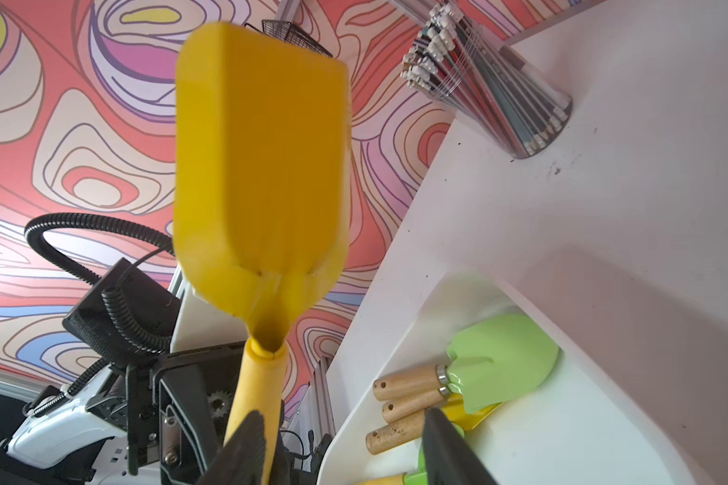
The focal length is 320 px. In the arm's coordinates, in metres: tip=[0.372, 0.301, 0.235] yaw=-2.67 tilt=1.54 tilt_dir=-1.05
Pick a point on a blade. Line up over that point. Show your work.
Blade: pixel (262, 160)
Where the gripper would land: below the image
Error right in the image: about 0.040 m
Error up in the image: about 0.044 m
Image right, in the arm's axes = (cos(yaw), sin(yaw)) = (cos(-2.67), sin(-2.67)) = (-0.891, -0.454)
Image up, in the arm's axes = (-sin(yaw), cos(yaw)) = (0.454, -0.891)
Move = error right * image right + error up * image up = 0.040 * (-0.891, -0.454) + 0.044 * (0.454, -0.891) = (-0.016, -0.057) m
New position = tip + move = (0.372, 0.301) + (-0.016, -0.057) = (0.356, 0.244) m
Length of the move = sqrt((-0.016)^2 + (-0.057)^2) = 0.059 m
Lined up to begin with (within 0.02 m)? 0.059 >= 0.02, so no
